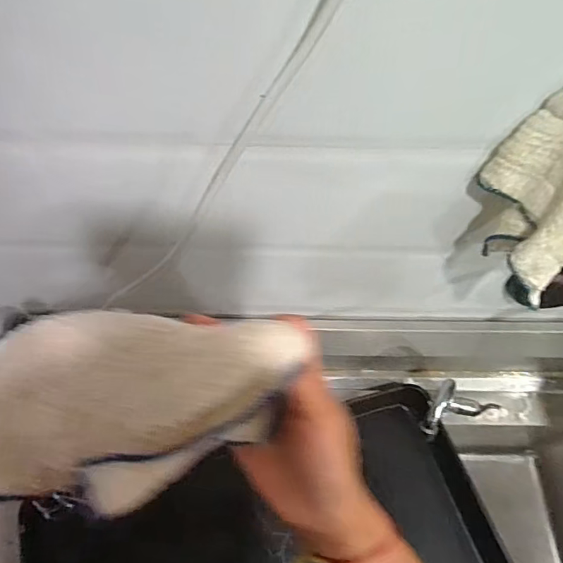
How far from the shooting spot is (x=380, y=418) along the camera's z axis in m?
0.732

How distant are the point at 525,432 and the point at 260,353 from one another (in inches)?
33.93

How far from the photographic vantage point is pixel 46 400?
0.284 metres

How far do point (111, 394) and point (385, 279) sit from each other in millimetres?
444

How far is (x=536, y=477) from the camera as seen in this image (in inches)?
35.17

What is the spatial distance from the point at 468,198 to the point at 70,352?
399 millimetres

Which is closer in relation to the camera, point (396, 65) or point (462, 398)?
point (396, 65)

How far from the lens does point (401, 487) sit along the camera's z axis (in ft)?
2.287

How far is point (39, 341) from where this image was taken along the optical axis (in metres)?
0.288

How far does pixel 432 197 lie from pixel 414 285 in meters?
0.188

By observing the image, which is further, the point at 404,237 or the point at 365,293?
the point at 365,293

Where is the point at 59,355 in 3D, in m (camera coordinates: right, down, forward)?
(-0.141, 0.047, 0.282)

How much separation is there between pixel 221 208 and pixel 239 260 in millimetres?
103

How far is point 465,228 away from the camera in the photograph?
0.533 m

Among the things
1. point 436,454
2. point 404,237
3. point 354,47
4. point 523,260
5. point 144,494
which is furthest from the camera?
point 436,454

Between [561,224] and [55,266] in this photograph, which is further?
[55,266]

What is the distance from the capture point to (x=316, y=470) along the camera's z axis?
261 millimetres

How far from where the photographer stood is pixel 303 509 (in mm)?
268

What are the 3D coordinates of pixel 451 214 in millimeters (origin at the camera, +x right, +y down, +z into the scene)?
(175, -68, 511)

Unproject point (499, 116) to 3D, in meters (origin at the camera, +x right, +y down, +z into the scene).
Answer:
(0.175, -0.133, 0.407)

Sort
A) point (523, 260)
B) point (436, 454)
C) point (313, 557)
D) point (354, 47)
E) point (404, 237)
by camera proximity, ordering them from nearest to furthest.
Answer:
point (313, 557) → point (354, 47) → point (523, 260) → point (404, 237) → point (436, 454)

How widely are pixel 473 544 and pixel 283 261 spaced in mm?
476

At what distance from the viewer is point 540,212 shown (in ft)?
1.357
